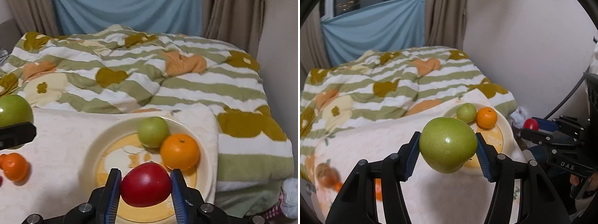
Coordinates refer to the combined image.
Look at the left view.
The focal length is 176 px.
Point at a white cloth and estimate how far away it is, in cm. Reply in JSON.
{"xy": [58, 164], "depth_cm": 30.1}
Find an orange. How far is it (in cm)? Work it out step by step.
Location: (180, 152)
Edges: (160, 148), (200, 156)
Apparent span = √((200 - 160)² + (156 - 148)²) = 41 px
Real span ≈ 6.0 cm
Distance from the camera = focal length × real span / apparent span = 176 × 6.0 / 41 = 25.8 cm
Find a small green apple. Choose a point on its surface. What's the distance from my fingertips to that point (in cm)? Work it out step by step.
Where the fingertips would meet: at (145, 179), depth ≈ 12.9 cm
Small green apple: at (153, 131), depth ≈ 27.2 cm
Forward = object depth - fingertip depth = 27.2 - 12.9 = 14.3 cm
Right of the fingertips ≈ 1.3 cm
Down from the fingertips ≈ -3.5 cm
Total distance = √(forward² + right² + down²) = √(14.3² + 1.3² + (-3.5)²) = 14.8 cm
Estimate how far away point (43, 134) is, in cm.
35.3
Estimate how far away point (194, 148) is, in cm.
24.5
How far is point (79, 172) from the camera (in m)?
0.249
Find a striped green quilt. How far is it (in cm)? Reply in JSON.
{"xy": [143, 77], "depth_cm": 68.1}
